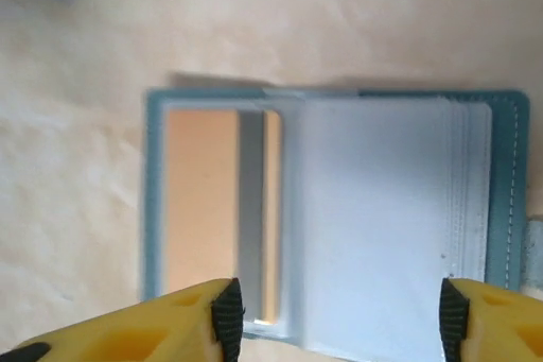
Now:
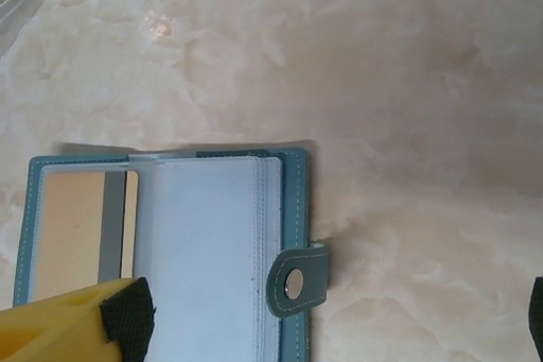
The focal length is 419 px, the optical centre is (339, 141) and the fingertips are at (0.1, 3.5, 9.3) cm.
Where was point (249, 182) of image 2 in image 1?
[440, 134]
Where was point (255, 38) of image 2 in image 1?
out of view
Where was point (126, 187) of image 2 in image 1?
[266, 131]
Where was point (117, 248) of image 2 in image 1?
[259, 205]
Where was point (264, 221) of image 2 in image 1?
[464, 187]
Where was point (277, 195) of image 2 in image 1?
[485, 155]
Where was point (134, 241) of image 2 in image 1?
[279, 196]
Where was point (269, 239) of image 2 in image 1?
[471, 211]
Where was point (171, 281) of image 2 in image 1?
[332, 249]
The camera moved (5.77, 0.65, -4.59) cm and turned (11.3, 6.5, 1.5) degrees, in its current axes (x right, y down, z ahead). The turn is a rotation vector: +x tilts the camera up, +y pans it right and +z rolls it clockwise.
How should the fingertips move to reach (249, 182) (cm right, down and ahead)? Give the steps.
Same point in image 1: (440, 134)
Lens distortion: small
Corrected for the turn = (440, 134) rotated by (-11.3, -6.5, -1.5) degrees = (393, 215)
Shift in x = 393 - 249 = 144 px
Pixels from centre = 393 - 339 = 54 px
Depth = (focal length * move right - pixels from centre * move ahead) / shift = (419 * 5.77 - 54 * (-4.59)) / 144 = (2417.63 - (-247.86)) / 144 = 2665.49 / 144 = 18.5 cm
Right of the camera = (x - centre x) * depth / focal length = (249 - 339) * 18.5 / 419 = -4.0 cm
Down from the camera = (y - centre y) * depth / focal length = (182 - 141) * 18.5 / 419 = 1.8 cm
From the fingertips = (right, down, depth) - fingertips = (-4.0, 1.8, 18.5) - (0.1, 3.5, 9.3) = (-4.1, -1.7, 9.2) cm
If I closed now, would that point be between the fingertips? no
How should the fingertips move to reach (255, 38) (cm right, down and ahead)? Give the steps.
Same point in image 1: out of view, so can't triangulate
Estimated depth: about 20.1 cm
Right of the camera = (x - centre x) * depth / focal length = (255 - 339) * 20.1 / 419 = -4.0 cm
Down from the camera = (y - centre y) * depth / focal length = (38 - 141) * 20.1 / 419 = -4.9 cm
From the fingertips = (right, down, depth) - fingertips = (-4.0, -4.9, 20.1) - (0.1, 3.5, 9.3) = (-4.1, -8.4, 10.8) cm
If I closed now, would that point be between the fingertips? no
